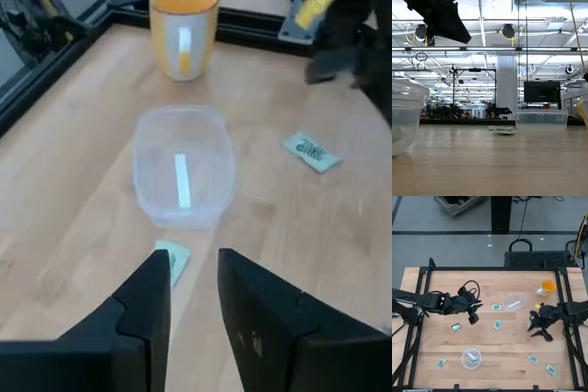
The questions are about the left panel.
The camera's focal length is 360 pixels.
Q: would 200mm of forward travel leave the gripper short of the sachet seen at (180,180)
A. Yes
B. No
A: A
